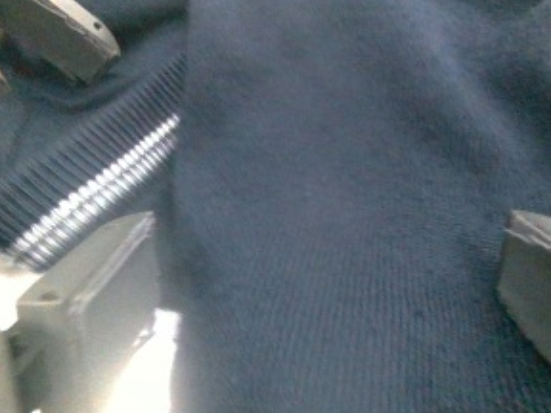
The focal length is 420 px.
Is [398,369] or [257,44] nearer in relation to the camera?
[398,369]

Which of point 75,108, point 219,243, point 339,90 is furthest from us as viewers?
point 75,108

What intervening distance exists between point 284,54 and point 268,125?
29 mm

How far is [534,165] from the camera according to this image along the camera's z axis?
96 millimetres

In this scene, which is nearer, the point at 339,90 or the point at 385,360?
the point at 385,360

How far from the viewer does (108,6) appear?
15.8 centimetres

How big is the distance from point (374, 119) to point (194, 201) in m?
0.055

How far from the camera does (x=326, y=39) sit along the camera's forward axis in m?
0.135

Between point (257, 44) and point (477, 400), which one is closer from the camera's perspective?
point (477, 400)

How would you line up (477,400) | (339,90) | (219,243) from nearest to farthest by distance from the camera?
(477,400) → (219,243) → (339,90)

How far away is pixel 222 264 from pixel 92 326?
1.40 inches

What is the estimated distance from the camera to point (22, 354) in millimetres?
64

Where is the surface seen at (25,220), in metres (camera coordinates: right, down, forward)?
(-0.070, 0.004, 0.118)

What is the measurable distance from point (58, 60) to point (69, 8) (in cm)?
1.9

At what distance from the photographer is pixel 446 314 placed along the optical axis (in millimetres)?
88

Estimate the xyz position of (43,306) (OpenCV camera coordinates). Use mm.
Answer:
(-36, 15, 65)

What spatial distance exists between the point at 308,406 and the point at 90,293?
0.047 metres

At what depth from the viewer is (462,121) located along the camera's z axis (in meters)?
0.105

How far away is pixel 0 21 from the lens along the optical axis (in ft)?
0.479

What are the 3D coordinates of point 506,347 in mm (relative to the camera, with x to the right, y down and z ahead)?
(47, 29, 83)

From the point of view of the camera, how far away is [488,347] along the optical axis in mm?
84

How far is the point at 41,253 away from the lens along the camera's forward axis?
0.116 m

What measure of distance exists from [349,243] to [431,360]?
30mm
